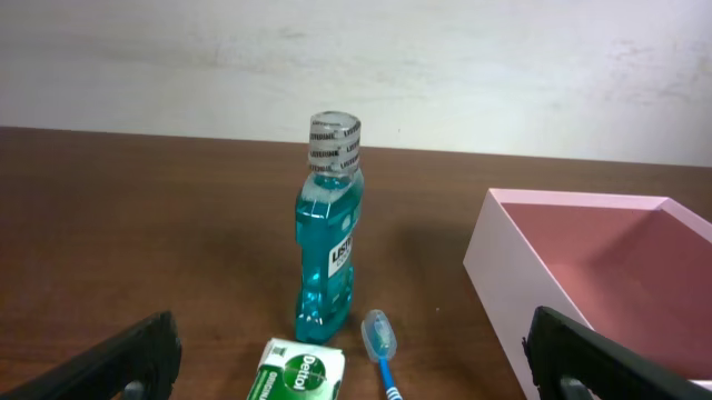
[request] How far forward, along the gripper's axis, is the green-and-white soap pack at x=300, y=370 from the tips of the jaws (m)? Leave out the unit.
[reply] 0.088
[request] How far forward, along the gripper's axis, is the teal mouthwash bottle at x=327, y=207 from the tips of the jaws (m)? Leave out the unit.
[reply] 0.125
[request] How far forward, along the gripper's axis, is the toothbrush at x=376, y=331 from the tips of the jaws (m)? Leave out the unit.
[reply] 0.133
[request] In the wrist camera image, what side-to-side and up-down translation aligns the tool tip with the green-and-white soap pack at x=300, y=370 (m)?
[reply] left by 0.035, down by 0.126
[request] The teal mouthwash bottle at x=327, y=207 is on the left or the right of the end effector?
[reply] left
[request] how far to strafe and how far to raise or lower to aim at the toothbrush at x=376, y=331
Use m.
[reply] right by 0.015, down by 0.139
